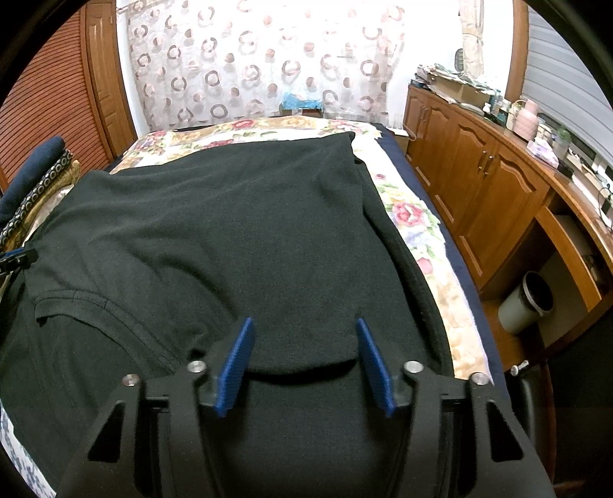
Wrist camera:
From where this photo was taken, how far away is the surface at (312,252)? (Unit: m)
0.162
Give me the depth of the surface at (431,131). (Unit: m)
1.202
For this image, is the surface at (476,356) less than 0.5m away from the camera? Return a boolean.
true
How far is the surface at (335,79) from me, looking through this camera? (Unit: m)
1.352
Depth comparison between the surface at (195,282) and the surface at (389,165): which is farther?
surface at (389,165)
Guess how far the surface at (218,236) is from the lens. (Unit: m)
0.169
